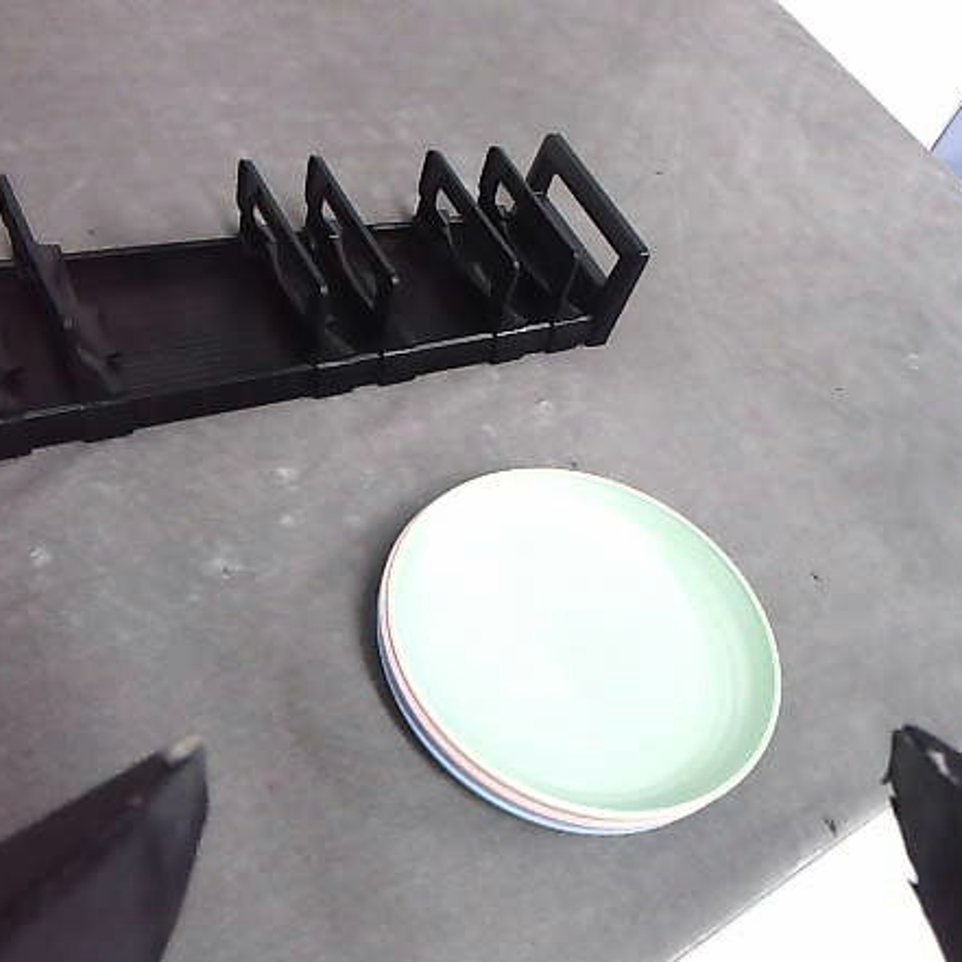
The separation between the fingertips and the green plate at (x=585, y=644) measures 401mm.
